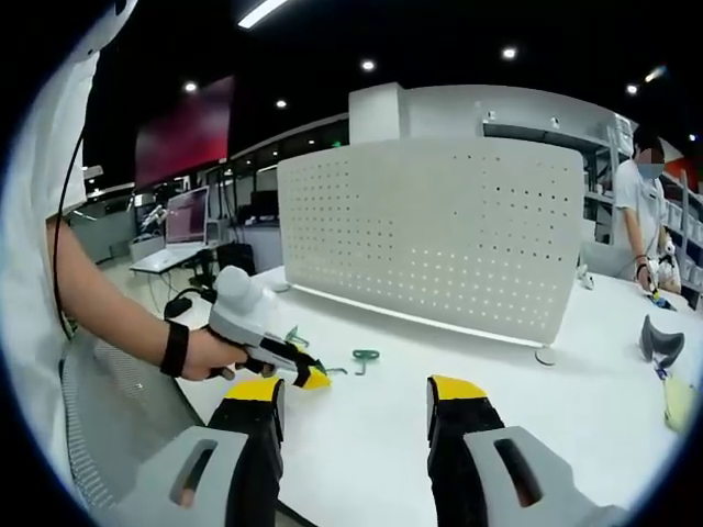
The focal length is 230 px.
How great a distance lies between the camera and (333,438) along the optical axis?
0.720 feet

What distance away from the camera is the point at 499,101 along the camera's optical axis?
1.804 m

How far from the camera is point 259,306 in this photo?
23.5cm

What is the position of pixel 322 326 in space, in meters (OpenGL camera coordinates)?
(-0.068, -0.114, -0.472)

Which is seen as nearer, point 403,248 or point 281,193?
point 403,248

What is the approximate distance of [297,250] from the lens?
627mm

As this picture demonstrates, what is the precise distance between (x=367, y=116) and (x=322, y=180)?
266.1 centimetres

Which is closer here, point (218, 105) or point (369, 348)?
point (369, 348)

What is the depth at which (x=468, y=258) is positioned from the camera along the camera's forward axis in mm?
383

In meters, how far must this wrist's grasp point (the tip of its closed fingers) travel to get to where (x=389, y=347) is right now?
0.286

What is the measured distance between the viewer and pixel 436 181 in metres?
0.375

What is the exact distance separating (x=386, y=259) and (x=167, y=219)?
3.433 ft

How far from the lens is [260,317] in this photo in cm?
23.6

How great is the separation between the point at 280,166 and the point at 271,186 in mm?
4502

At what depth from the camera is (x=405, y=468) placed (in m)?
0.175

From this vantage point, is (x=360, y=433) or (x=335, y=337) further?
(x=335, y=337)

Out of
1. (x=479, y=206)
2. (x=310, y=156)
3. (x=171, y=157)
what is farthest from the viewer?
(x=171, y=157)

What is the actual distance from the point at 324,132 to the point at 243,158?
2508mm

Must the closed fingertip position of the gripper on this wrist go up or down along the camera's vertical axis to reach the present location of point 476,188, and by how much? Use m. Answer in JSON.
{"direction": "up", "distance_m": 0.199}

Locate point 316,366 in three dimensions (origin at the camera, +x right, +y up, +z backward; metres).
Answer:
(-0.056, -0.137, -0.316)

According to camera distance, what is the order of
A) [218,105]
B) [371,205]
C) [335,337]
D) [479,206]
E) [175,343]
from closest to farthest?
[175,343]
[479,206]
[335,337]
[371,205]
[218,105]

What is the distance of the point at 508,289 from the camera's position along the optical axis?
0.353 meters

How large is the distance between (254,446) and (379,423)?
0.781 feet

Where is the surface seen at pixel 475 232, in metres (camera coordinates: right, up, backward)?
(0.209, 0.070, -0.363)

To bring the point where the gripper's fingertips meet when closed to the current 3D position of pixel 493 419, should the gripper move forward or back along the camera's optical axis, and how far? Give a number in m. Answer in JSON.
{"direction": "back", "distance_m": 0.069}

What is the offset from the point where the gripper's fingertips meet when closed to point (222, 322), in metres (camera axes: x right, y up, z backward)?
(-0.150, 0.003, -0.083)

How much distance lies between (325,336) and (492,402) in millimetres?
319
